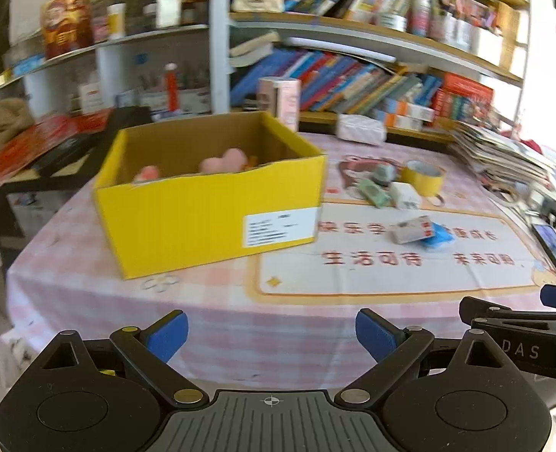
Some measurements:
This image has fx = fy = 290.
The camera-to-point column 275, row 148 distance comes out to 16.6 in.
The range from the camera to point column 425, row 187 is 19.0 in.
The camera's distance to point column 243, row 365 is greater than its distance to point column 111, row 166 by 1.8 in.
